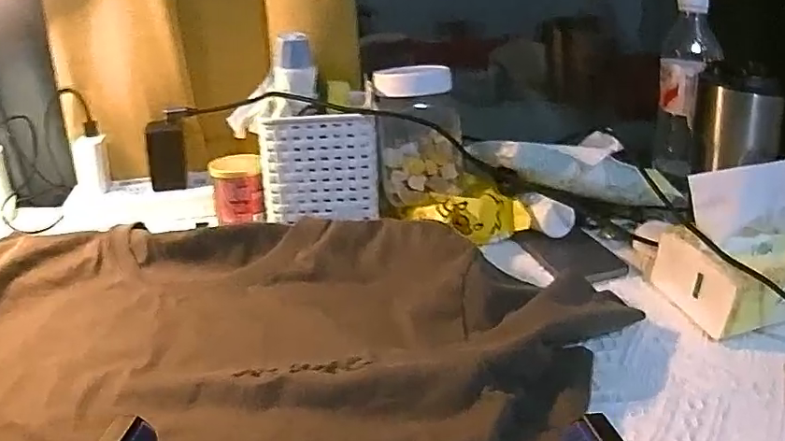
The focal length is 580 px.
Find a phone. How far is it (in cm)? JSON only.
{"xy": [582, 254], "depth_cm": 44.4}
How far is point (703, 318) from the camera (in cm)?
34.6
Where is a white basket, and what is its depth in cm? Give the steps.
Pixel: (318, 162)
Edges: (262, 170), (378, 165)
Apparent span = √((378 - 262)² + (170 - 165)²) = 116 px
True span ≈ 9.4 cm
Distance from the camera = focal length × true span / apparent span = 580 × 9.4 / 116 = 47.0 cm
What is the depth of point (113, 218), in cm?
52.4
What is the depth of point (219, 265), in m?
0.45
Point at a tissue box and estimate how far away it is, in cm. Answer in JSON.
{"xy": [712, 292], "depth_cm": 33.5}
